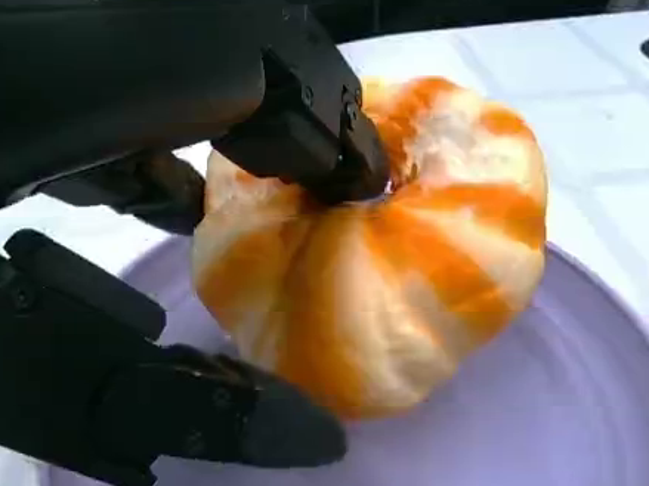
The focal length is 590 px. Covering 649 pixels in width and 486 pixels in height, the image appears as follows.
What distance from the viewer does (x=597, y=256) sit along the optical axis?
0.269 meters

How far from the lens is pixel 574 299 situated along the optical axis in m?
0.221

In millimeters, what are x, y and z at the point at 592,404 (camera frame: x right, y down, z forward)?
(88, 54, 198)

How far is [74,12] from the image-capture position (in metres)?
0.062

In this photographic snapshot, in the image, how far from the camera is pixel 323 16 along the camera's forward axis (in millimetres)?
640

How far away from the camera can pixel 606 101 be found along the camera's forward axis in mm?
377

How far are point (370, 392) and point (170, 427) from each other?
5.1 centimetres

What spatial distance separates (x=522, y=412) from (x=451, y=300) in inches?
3.50

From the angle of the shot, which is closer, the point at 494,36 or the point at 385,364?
the point at 385,364

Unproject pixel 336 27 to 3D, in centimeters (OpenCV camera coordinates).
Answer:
(1.2, -23.7, 64.9)

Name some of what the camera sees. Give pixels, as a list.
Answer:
- bread [399,279]

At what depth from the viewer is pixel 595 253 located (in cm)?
27.0

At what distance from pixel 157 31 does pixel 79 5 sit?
10 mm

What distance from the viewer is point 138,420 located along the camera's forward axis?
3.61 inches

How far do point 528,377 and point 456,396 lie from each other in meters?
0.027

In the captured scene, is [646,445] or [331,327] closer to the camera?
[331,327]

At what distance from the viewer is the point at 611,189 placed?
30.7 centimetres

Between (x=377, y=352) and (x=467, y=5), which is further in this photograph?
(x=467, y=5)
